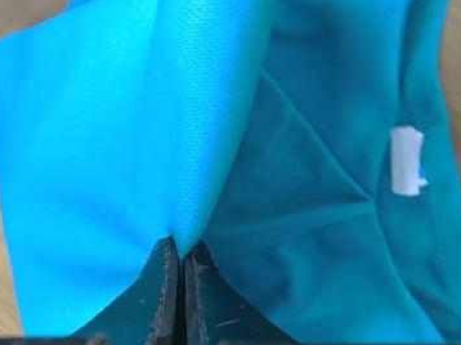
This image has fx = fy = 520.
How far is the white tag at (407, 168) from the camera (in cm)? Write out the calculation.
Real size ≈ 3.1 cm
Endpoints: (406, 126), (409, 195)
Size in the image = √((409 - 406)² + (195 - 126)²) = 69 px
Distance = focal length × real size / size in the image = 520 × 3.1 / 69 = 23.4 cm
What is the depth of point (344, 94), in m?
0.236
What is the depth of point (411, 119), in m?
0.227
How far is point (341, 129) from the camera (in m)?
0.237
